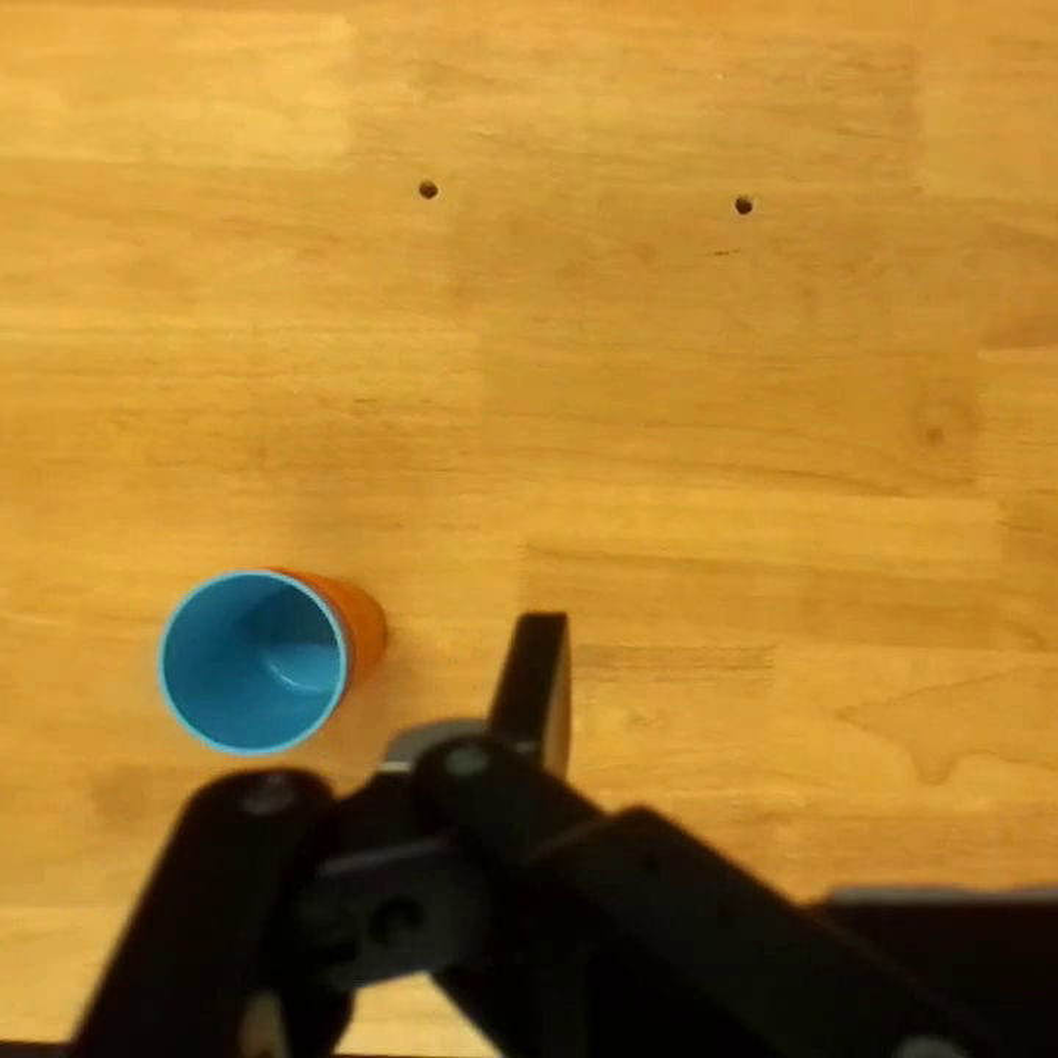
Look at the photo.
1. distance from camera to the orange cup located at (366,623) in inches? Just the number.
20.5
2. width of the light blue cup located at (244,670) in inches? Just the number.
3.5
